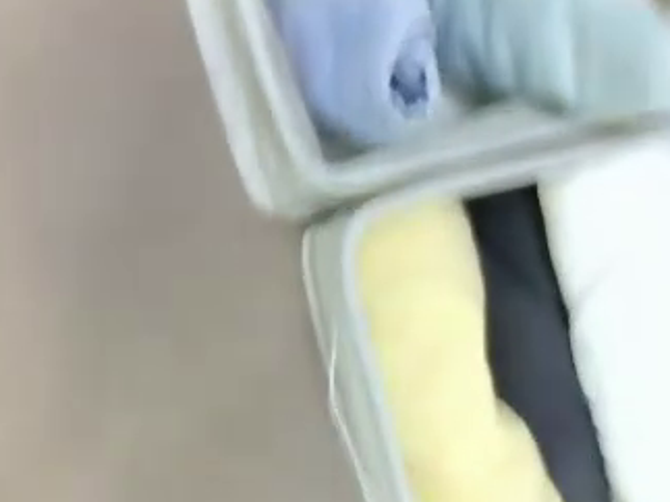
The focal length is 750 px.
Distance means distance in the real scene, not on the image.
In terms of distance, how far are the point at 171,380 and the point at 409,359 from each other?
0.15m

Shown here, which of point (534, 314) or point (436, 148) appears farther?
point (534, 314)

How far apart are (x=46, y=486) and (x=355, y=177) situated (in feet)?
0.92

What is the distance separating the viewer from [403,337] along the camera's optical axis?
1.288 feet

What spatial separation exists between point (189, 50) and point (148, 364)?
19.7cm

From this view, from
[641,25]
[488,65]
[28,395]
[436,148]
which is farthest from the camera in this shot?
[28,395]

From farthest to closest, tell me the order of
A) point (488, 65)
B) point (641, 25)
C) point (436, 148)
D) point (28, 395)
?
point (28, 395) → point (488, 65) → point (436, 148) → point (641, 25)

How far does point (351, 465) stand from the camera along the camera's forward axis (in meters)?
0.47

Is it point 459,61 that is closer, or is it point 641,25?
point 641,25

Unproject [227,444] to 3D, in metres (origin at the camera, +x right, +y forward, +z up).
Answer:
(-0.068, 0.458, -0.120)

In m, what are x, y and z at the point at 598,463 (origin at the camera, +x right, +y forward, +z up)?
(0.157, 0.416, -0.123)

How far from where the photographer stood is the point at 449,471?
1.250 feet

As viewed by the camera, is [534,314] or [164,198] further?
[164,198]

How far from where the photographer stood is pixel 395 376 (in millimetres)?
392

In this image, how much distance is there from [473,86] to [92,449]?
31.7 cm

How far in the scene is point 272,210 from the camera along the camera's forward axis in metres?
0.46

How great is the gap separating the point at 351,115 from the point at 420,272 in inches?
3.88

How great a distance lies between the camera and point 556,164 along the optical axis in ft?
1.17

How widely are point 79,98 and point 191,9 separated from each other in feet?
0.29

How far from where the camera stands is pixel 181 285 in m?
0.46

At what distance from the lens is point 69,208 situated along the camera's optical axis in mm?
444

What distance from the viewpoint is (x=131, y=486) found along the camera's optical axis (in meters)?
0.45

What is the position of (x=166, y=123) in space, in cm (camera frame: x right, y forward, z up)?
(-10.3, 45.5, 8.0)
